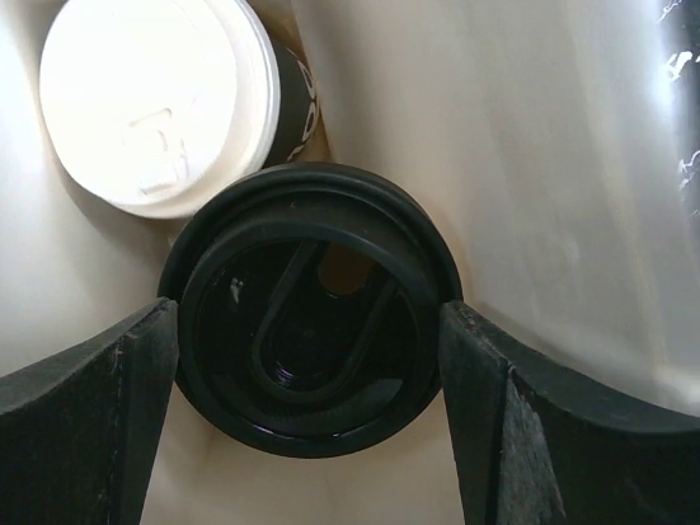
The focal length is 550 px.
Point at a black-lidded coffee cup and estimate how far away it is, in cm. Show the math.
Pixel: (311, 317)
Opposite edges: (271, 453), (340, 165)
Span in the image = √((340 − 271)² + (453 − 165)²) = 296 px
Physical span ≈ 8.2 cm
Distance = focal length × physical span ÷ span in the image = 550 × 8.2 ÷ 296 = 15.2 cm
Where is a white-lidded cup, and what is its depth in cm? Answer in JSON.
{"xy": [160, 88], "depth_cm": 18.2}
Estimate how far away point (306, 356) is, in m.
0.151
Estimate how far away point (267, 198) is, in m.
0.146
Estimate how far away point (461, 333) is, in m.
0.122
